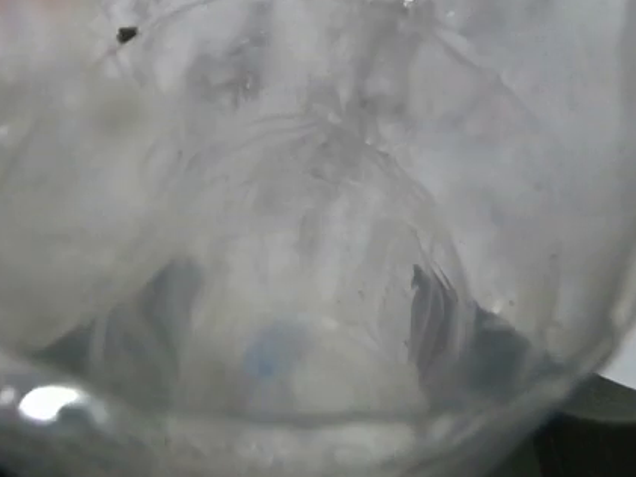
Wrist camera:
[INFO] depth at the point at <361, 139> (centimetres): 27.3
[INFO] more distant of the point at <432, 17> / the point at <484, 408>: point at <432, 17>
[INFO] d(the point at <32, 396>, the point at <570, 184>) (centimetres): 23.2
